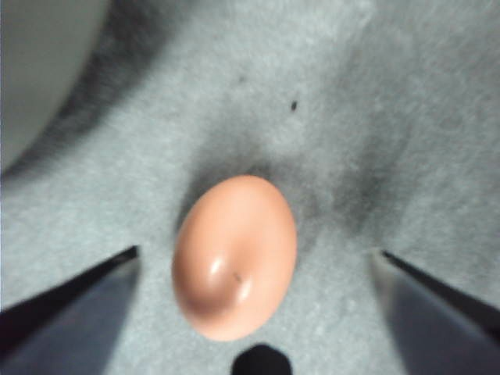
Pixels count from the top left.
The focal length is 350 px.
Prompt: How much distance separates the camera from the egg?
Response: 4.5 in

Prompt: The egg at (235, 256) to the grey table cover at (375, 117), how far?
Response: 3.2 in

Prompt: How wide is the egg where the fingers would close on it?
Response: 1.7 in

